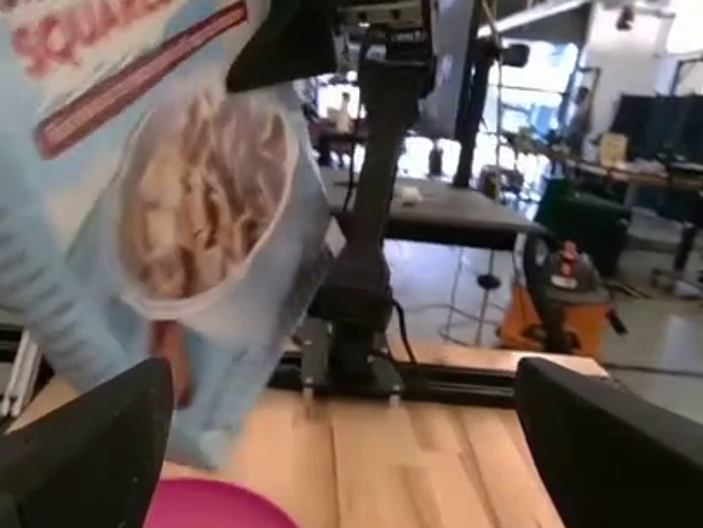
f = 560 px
Point 259,452 vs point 655,87: is the first one farther from the camera?
1: No
2: Yes
Answer:
1
Estimate the real-world distance between point 625,370 and point 622,353.
1: 0.25m
2: 0.54m
3: 0.12m
Answer:
1
Point 259,452 is how far from point 570,445?
1: 0.06m
2: 0.25m
3: 0.12m
4: 0.51m
Answer:
4
Does point 570,445 sit beyond the 0.05m mark from the camera?
1: No
2: Yes
Answer:
2
Point 622,353 and point 332,525: which is further from the camera?
1: point 622,353
2: point 332,525
Answer:
1
Point 625,370 vs point 657,49, which is nearer the lens?
1: point 625,370
2: point 657,49
Answer:
1
